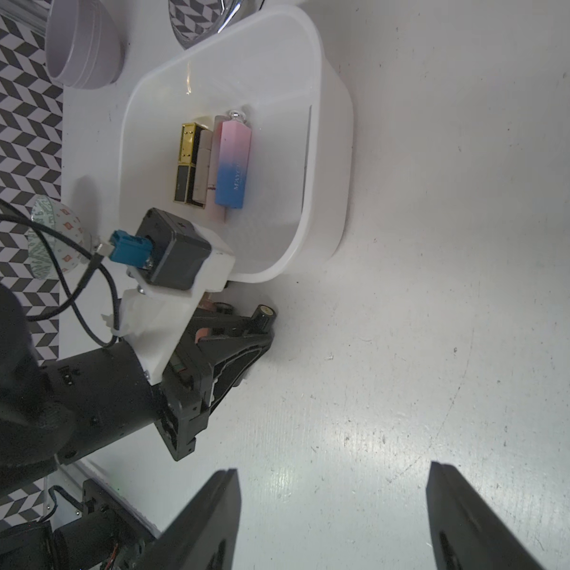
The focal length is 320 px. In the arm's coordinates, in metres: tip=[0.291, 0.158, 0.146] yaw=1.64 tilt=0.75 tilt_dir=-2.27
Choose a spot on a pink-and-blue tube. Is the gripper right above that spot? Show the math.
Pink-and-blue tube: pixel (232, 167)
Spot straight below the gripper: (431, 389)
Gap right in the image ≈ -0.169 m
Gap up in the image ≈ 0.168 m
Image right, in the arm's axes = (cos(yaw), sin(yaw)) = (cos(1.64), sin(1.64)) = (-0.069, 0.998)
Image up, in the arm's axes = (-sin(yaw), cos(yaw)) = (-0.998, -0.069)
Move = gap right × image right + gap up × image up = -0.169 × (-0.069, 0.998) + 0.168 × (-0.998, -0.069) = (-0.156, -0.180) m
New position = tip + move = (0.291, 0.158) + (-0.156, -0.180) = (0.135, -0.022) m
Distance to move = √((-0.156)² + (-0.180)²) = 0.238 m
Lined up (within 0.02 m)? 0.238 ≥ 0.02, so no
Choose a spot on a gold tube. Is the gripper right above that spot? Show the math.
Gold tube: pixel (186, 158)
Spot straight below the gripper: (431, 389)
Gap right in the image ≈ -0.232 m
Gap up in the image ≈ 0.190 m
Image right, in the arm's axes = (cos(yaw), sin(yaw)) = (cos(1.64), sin(1.64)) = (-0.069, 0.998)
Image up, in the arm's axes = (-sin(yaw), cos(yaw)) = (-0.998, -0.069)
Move = gap right × image right + gap up × image up = -0.232 × (-0.069, 0.998) + 0.190 × (-0.998, -0.069) = (-0.174, -0.245) m
New position = tip + move = (0.291, 0.158) + (-0.174, -0.245) = (0.117, -0.087) m
Distance to move = √((-0.174)² + (-0.245)²) = 0.301 m
Lined up (within 0.02 m)? 0.301 ≥ 0.02, so no
